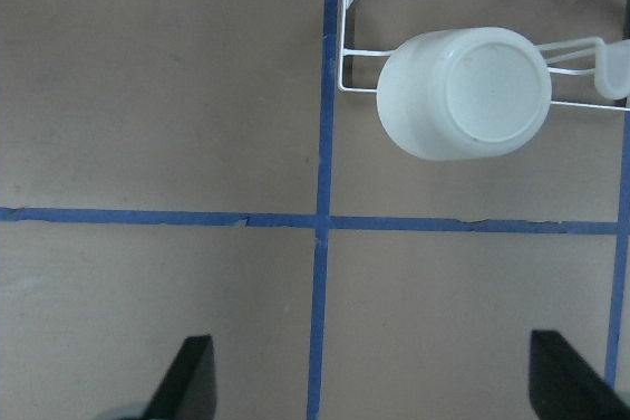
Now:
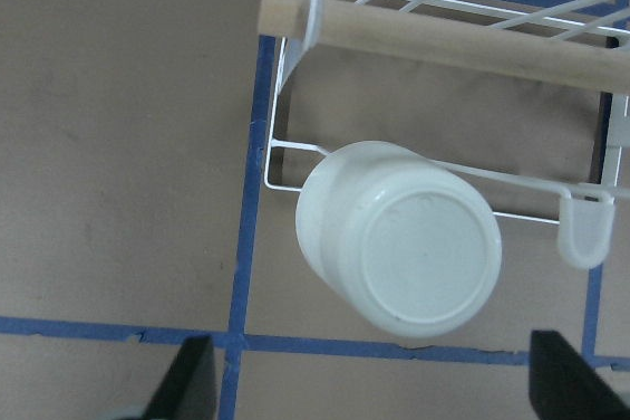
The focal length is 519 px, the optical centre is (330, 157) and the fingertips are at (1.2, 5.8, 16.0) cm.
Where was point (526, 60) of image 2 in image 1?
out of view
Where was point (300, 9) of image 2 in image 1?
out of view
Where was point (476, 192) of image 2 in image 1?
[529, 42]
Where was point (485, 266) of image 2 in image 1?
[539, 98]
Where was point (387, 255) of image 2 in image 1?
[464, 92]
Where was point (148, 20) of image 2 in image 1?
out of view
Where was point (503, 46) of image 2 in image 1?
out of view
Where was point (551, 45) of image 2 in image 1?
out of view
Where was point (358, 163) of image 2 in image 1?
[431, 38]
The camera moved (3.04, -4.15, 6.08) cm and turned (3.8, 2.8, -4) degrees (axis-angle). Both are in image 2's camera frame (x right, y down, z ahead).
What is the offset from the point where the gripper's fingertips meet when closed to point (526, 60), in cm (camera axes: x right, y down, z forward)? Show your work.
Same point in image 1: out of view, so can't triangulate
Depth by eye: about 15.8 cm
Right of the camera = (x - centre x) * depth / focal length = (526 - 330) * 15.8 / 519 = 6.0 cm
Down from the camera = (y - centre y) * depth / focal length = (60 - 157) * 15.8 / 519 = -3.0 cm
From the fingertips = (right, down, depth) - fingertips = (6.0, -3.0, 15.8) - (1.2, 5.8, 16.0) = (4.8, -8.8, -0.2) cm
Between the fingers? no
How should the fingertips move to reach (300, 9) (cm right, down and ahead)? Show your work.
Same point in image 1: out of view, so can't triangulate
Depth by eye: about 14.9 cm
Right of the camera = (x - centre x) * depth / focal length = (300 - 330) * 14.9 / 519 = -0.9 cm
Down from the camera = (y - centre y) * depth / focal length = (9 - 157) * 14.9 / 519 = -4.2 cm
From the fingertips = (right, down, depth) - fingertips = (-0.9, -4.2, 14.9) - (1.2, 5.8, 16.0) = (-2.1, -10.0, -1.1) cm
Between the fingers? no
